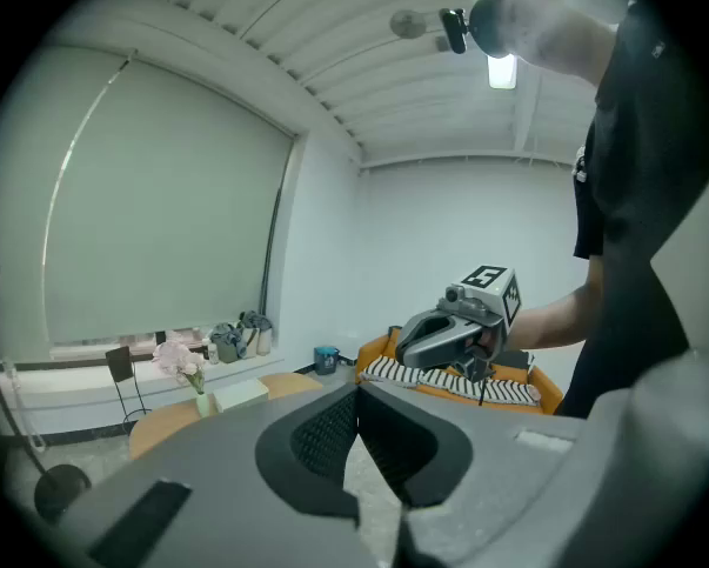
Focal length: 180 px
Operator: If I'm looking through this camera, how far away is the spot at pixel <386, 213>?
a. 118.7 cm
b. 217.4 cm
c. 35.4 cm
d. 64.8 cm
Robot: b. 217.4 cm
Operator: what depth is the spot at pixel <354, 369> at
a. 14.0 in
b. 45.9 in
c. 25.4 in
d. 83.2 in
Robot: d. 83.2 in
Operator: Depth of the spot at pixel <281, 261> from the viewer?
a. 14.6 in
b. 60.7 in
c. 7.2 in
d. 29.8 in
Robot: b. 60.7 in
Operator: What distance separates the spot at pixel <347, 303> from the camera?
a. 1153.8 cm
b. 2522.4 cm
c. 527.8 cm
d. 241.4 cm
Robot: d. 241.4 cm
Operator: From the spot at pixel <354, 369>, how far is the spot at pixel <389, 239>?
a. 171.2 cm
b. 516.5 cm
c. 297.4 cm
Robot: a. 171.2 cm
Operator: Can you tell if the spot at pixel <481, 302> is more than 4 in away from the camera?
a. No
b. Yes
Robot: b. Yes
